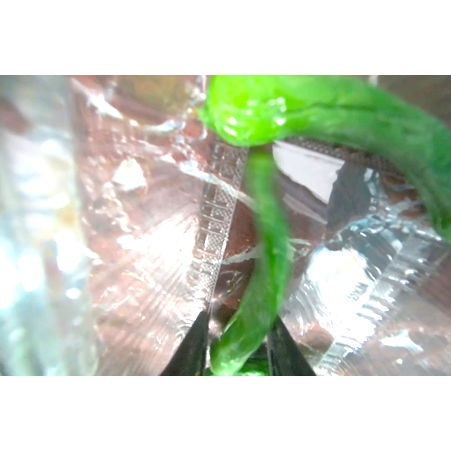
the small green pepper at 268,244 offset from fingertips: Right: 14 mm, then up: 45 mm, then forward: 3 mm
